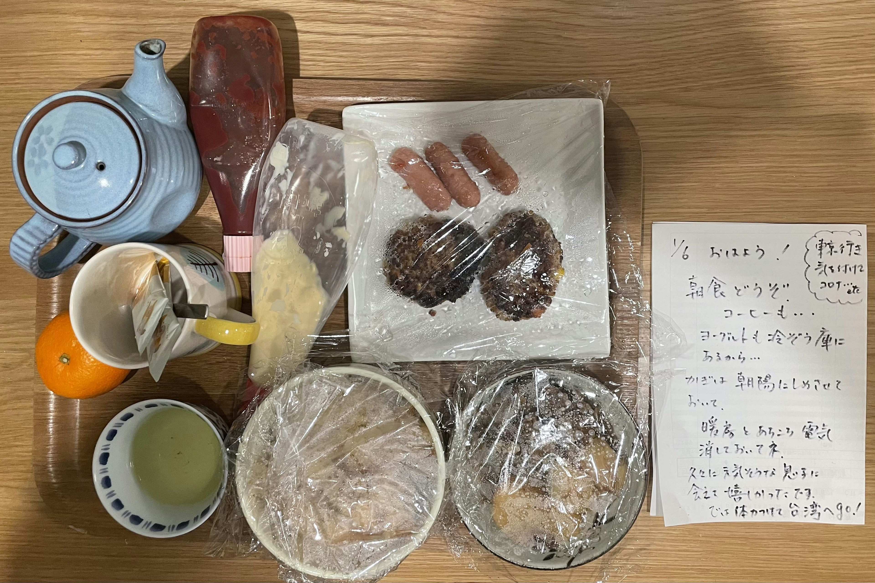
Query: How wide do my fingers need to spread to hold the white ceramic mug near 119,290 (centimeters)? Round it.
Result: 8 centimeters.
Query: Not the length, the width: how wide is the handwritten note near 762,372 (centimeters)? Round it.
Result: 16 centimeters.
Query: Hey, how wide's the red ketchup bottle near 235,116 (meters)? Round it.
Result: 0.06 meters.
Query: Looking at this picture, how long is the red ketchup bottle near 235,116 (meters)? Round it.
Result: 0.17 meters.
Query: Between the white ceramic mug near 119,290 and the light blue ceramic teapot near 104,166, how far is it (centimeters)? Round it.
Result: 8 centimeters.
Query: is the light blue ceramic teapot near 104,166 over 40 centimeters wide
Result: No.
